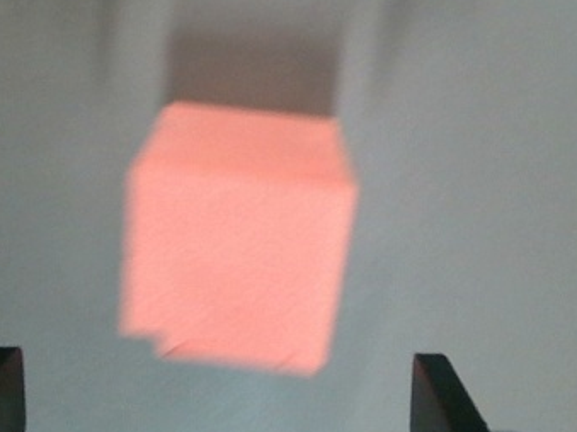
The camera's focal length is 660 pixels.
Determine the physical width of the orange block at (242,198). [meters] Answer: 0.061 m wide.
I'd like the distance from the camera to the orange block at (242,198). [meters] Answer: It's about 0.179 m away.
